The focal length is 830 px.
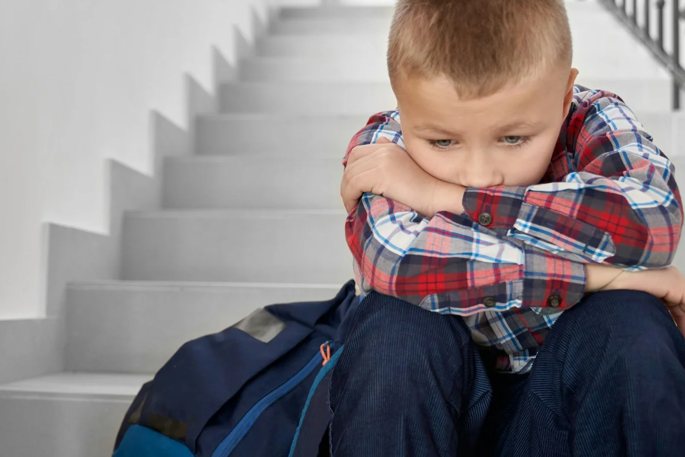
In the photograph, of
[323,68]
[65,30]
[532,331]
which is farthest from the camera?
[323,68]

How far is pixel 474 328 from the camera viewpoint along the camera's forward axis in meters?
0.83

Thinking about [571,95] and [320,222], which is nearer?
[571,95]

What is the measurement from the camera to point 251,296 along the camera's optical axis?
1.42m

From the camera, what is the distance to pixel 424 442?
27.6 inches

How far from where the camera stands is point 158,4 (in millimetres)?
2111

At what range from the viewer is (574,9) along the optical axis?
326 cm

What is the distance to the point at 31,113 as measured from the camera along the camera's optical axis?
1.39 metres

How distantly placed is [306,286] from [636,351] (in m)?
0.78

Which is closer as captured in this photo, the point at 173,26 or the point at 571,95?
the point at 571,95

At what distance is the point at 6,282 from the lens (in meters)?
1.30

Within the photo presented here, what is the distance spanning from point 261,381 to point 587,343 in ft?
1.39

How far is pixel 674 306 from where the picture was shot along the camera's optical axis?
0.82 meters

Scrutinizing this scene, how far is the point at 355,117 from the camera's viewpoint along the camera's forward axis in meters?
2.20

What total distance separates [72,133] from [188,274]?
0.37 m

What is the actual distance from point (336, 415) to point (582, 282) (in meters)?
0.25

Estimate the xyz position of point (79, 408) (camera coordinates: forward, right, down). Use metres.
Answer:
(1.18, -0.38, 0.26)

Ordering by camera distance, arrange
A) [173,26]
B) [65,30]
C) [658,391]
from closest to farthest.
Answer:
[658,391], [65,30], [173,26]

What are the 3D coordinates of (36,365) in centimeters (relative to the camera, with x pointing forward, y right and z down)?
(136, -51, 23)

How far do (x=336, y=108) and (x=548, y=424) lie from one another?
181 centimetres

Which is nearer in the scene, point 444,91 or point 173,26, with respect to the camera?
point 444,91

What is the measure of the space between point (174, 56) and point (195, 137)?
23cm

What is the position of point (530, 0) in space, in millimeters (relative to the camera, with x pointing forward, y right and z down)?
(755, 167, -203)
